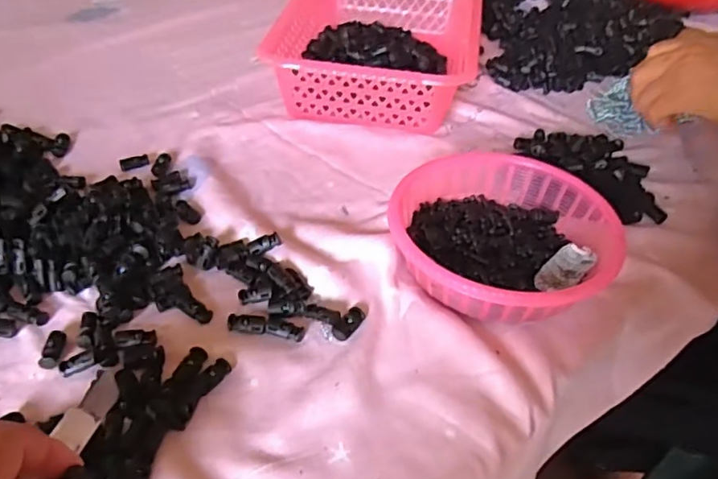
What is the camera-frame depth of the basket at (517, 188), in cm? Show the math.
Edges: (390, 236), (625, 236)
Real size parallel to the image plane ≈ 18.8 cm
Size in the image = 625 - 390 = 235 px
Focal length ≈ 560 px
Depth = focal length · real size / size in the image = 560 · 18.8 / 235 = 44.8 cm
